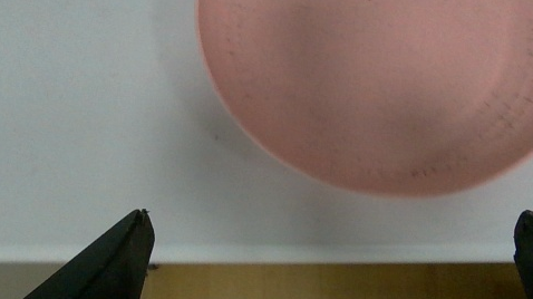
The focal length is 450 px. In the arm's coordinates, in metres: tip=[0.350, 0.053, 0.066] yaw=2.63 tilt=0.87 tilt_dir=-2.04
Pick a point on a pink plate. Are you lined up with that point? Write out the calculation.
Pink plate: pixel (395, 15)
Where the gripper would land if lowered straight down: (308, 252)
Error right in the picture: about 0.055 m
Error up in the picture: about 0.143 m
Picture right, in the arm's axes = (cos(yaw), sin(yaw)) = (cos(2.63), sin(2.63)) = (-0.872, 0.490)
Picture up, in the arm's axes = (-sin(yaw), cos(yaw)) = (-0.490, -0.872)
Move = error right * picture right + error up * picture up = 0.055 * (-0.872, 0.490) + 0.143 * (-0.490, -0.872) = (-0.118, -0.098) m
Target = tip + move = (0.350, 0.053) + (-0.118, -0.098) = (0.232, -0.045) m
Length of the move = sqrt((-0.118)^2 + (-0.098)^2) = 0.153 m
Lined up (within 0.02 m)? 0.153 >= 0.02, so no
